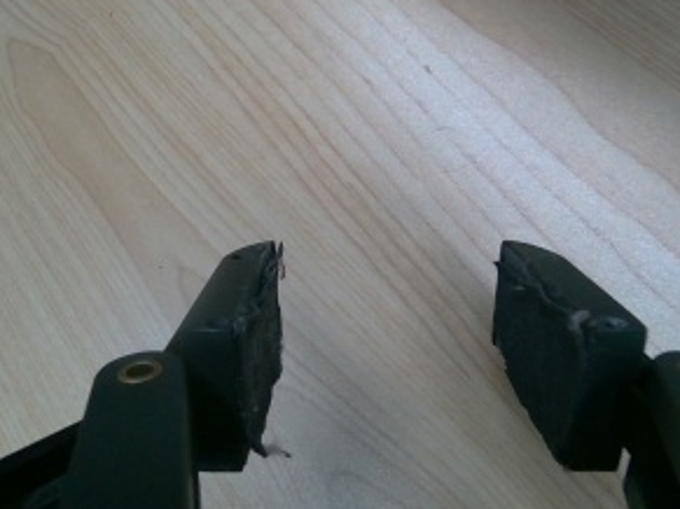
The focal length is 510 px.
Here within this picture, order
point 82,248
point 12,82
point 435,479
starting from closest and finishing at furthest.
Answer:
point 435,479 < point 82,248 < point 12,82

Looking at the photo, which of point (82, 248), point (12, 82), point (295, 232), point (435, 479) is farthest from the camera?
point (12, 82)

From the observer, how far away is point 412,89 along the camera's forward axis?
0.145 meters

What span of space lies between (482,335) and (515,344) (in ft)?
0.123

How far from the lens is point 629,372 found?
2.68 inches

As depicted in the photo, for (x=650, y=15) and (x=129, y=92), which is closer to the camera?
(x=650, y=15)

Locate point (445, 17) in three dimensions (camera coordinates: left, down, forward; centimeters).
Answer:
(-3.0, -6.8, 14.6)

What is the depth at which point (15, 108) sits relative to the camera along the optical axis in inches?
7.65

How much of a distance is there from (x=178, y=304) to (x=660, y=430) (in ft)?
0.428

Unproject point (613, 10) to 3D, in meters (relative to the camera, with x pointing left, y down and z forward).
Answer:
(-0.072, -0.064, 0.131)

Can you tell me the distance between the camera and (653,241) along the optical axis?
4.69 inches

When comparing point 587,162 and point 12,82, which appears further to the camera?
point 12,82

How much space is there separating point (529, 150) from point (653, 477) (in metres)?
0.089

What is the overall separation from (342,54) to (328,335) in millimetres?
84

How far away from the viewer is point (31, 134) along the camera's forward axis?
0.189m

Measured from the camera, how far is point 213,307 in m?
0.076

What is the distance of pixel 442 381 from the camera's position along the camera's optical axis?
5.07 inches

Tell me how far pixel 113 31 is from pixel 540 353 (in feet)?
0.601

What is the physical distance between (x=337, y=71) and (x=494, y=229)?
0.222ft

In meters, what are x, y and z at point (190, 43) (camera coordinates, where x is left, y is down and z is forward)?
(0.051, -0.072, 0.173)

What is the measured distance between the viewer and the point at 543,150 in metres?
0.131

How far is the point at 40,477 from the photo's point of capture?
64 mm
